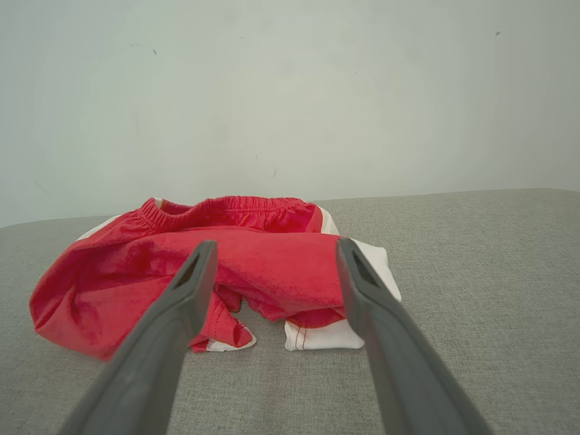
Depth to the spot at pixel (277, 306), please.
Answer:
0.207 m
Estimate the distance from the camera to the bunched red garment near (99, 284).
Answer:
0.240 m
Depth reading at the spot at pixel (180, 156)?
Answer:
0.615 m
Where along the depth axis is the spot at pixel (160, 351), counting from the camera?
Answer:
0.067 m
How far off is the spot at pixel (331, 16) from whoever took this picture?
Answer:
0.484 m
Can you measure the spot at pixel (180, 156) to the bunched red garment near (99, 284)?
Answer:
0.421 m
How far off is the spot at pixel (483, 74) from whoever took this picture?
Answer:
0.486 m
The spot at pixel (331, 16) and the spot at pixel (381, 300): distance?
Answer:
0.526 m
